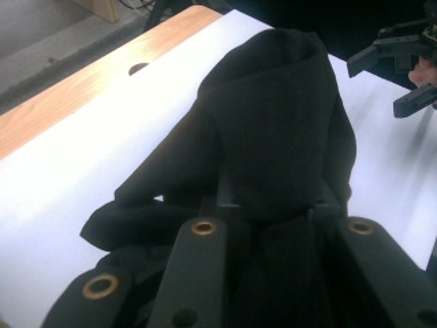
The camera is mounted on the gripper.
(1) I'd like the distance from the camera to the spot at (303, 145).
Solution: 89 millimetres.
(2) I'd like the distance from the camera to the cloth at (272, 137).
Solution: 91 millimetres.
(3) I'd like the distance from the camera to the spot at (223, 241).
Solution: 67 millimetres.
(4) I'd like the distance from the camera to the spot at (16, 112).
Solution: 464 millimetres.
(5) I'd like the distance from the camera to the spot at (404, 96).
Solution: 284 millimetres.
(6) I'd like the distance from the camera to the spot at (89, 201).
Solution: 367 millimetres.
